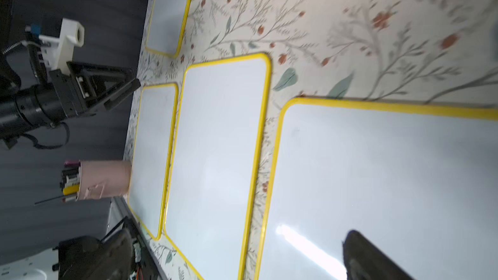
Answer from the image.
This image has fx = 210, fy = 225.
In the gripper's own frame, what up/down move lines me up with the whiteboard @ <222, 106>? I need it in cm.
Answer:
3.6 centimeters down
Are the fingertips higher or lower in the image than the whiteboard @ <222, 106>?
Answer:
Lower
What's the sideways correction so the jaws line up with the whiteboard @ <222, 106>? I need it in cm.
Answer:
2.8 centimeters left
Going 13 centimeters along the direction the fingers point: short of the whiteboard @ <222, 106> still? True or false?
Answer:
True
